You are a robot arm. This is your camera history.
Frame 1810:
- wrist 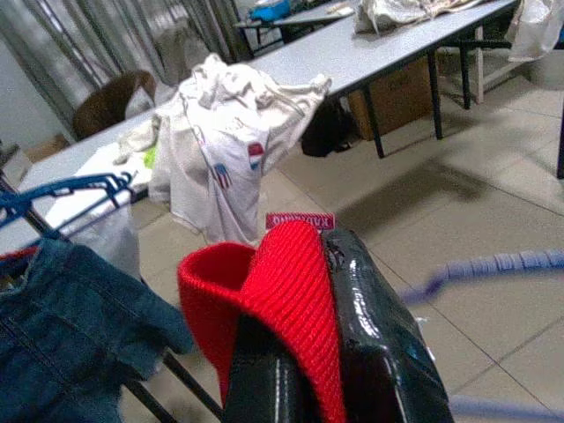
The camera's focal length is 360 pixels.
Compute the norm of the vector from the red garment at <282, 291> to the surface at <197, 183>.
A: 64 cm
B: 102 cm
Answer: A
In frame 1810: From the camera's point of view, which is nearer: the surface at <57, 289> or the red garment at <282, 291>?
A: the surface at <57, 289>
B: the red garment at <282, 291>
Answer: B
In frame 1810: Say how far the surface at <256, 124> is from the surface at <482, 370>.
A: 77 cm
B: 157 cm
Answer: A
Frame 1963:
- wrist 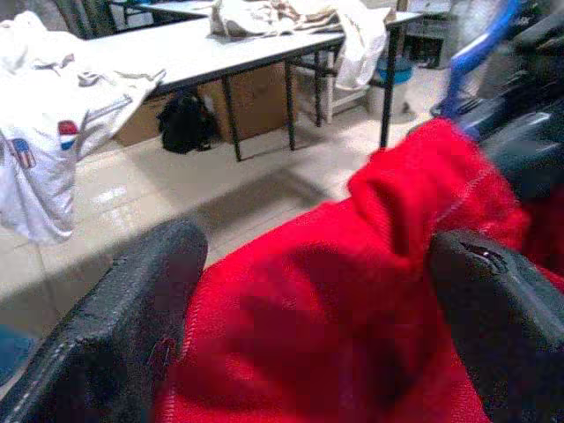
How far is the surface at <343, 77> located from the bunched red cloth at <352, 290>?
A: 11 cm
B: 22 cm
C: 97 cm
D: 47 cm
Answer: C
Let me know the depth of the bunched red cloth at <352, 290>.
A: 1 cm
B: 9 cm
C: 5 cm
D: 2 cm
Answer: B
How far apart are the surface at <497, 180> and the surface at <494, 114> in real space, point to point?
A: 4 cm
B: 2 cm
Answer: A
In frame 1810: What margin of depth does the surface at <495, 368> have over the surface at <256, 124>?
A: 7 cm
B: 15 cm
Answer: B
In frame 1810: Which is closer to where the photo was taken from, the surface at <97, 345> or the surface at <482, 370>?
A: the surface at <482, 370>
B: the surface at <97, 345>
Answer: B
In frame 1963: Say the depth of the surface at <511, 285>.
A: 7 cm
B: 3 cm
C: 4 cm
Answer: A
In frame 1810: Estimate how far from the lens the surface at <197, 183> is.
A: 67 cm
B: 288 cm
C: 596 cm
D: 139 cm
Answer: A
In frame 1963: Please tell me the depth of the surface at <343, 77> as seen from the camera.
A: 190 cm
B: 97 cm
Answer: B
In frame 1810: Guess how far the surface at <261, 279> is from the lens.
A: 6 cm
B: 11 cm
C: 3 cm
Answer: A
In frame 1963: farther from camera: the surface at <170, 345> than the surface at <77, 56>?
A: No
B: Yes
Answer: A
